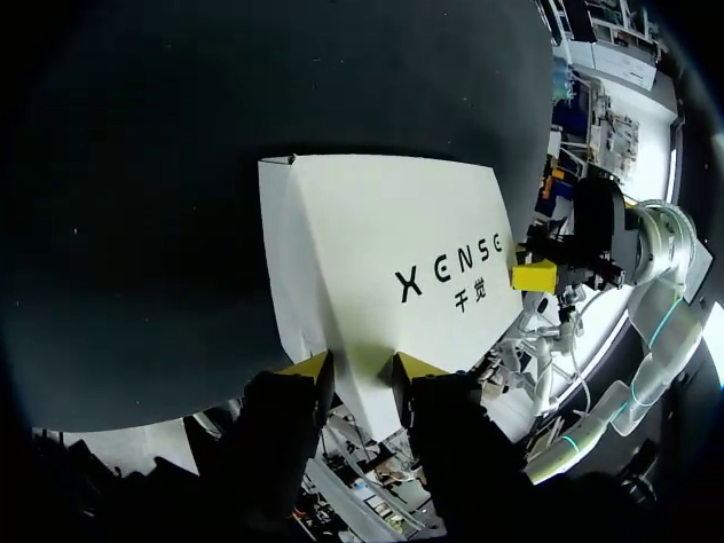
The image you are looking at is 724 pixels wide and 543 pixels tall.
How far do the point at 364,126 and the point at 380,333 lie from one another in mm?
129

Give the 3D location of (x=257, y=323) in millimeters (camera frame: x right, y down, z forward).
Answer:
(-76, 38, 162)

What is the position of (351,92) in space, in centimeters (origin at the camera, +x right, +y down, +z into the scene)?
(-0.7, -11.2, 12.1)

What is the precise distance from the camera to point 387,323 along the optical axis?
104 mm

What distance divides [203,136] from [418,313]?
0.462 feet

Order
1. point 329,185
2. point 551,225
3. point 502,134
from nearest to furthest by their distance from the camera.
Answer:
point 329,185, point 502,134, point 551,225

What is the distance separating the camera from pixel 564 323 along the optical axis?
0.989 metres

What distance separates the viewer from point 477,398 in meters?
0.065

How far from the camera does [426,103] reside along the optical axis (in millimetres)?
158

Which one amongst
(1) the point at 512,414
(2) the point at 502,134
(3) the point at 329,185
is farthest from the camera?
(1) the point at 512,414

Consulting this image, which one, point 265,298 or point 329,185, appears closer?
point 329,185

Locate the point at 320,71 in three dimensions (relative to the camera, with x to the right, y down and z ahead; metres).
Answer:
(-0.025, -0.116, 0.104)

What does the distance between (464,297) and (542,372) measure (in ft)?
4.527

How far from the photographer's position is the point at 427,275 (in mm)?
118

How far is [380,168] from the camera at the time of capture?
0.103m

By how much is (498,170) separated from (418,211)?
25.4cm

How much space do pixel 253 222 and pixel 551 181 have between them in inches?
180.72

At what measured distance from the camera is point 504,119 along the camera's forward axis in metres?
0.236

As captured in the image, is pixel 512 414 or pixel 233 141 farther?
pixel 512 414

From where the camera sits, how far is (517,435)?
12.887 feet

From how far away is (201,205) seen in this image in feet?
0.343

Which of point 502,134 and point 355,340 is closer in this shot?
point 355,340

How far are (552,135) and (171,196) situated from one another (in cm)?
414.4
